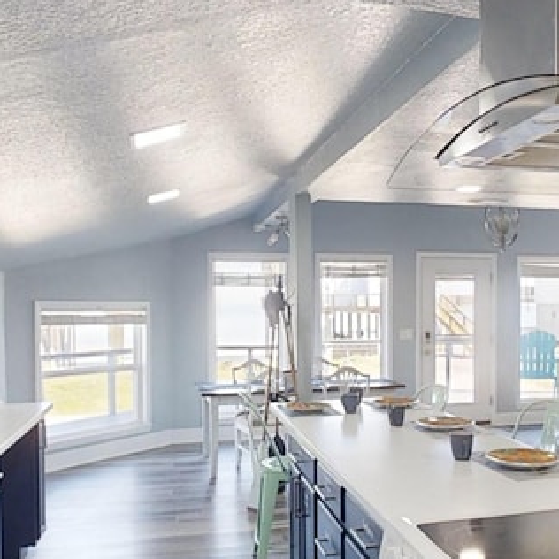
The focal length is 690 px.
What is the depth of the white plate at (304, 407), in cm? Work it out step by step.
Edges: (285, 407), (327, 407)
Physical size ≈ 23.3 cm
Size in pixels = 327 - 285 = 42 px
Distance = focal length × physical size / size in pixels = 690 × 23.3 / 42 = 382.8 cm
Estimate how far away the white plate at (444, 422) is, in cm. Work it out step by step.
Edges: (415, 423), (473, 423)
Physical size ≈ 26.2 cm
Size in pixels = 473 - 415 = 58 px
Distance = focal length × physical size / size in pixels = 690 × 26.2 / 58 = 311.7 cm
